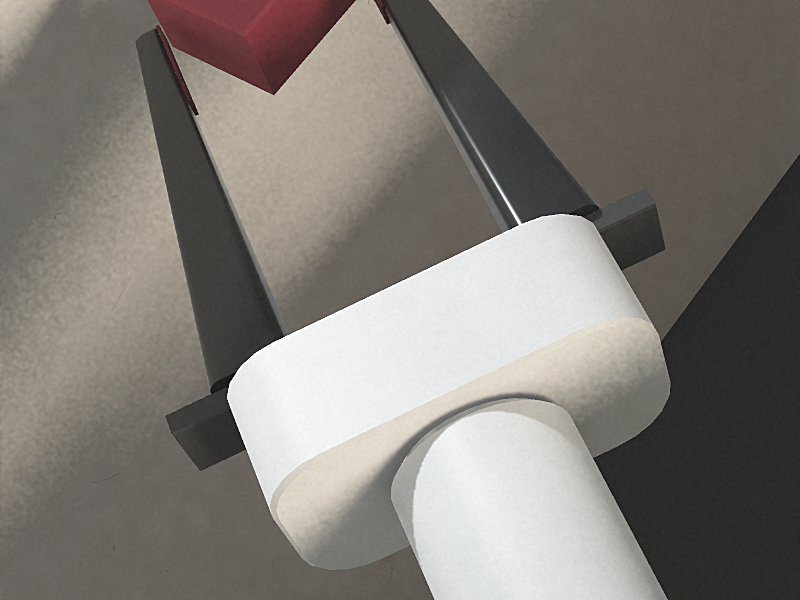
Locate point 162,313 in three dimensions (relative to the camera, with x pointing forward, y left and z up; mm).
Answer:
(675, 91, -5)

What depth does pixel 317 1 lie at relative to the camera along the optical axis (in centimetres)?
46.9

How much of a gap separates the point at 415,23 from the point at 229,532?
468 mm

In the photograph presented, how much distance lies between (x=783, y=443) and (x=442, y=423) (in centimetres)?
120.1

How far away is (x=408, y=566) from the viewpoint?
1.213m

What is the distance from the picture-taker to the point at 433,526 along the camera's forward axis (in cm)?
36.1

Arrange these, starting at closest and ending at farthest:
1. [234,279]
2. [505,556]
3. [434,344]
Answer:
[505,556], [434,344], [234,279]

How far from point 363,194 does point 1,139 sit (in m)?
0.285

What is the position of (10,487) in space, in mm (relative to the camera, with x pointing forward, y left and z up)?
(642, 142, -68)

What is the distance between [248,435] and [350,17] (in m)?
0.332

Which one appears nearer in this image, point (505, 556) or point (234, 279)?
point (505, 556)

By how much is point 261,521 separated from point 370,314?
0.536m

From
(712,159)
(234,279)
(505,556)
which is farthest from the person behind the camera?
(712,159)

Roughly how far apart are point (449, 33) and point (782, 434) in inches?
45.09

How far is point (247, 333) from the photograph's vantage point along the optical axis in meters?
0.402

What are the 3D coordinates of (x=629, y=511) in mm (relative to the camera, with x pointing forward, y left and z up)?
(1490, -194, -179)

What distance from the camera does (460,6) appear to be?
76.9 cm

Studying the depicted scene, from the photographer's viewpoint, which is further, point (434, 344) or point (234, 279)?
point (234, 279)

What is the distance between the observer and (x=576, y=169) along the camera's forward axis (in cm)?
105.7

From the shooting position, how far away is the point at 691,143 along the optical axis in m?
1.277

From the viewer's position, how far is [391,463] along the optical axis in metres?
0.375

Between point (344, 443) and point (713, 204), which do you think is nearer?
point (344, 443)

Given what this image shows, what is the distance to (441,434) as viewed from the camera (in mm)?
365
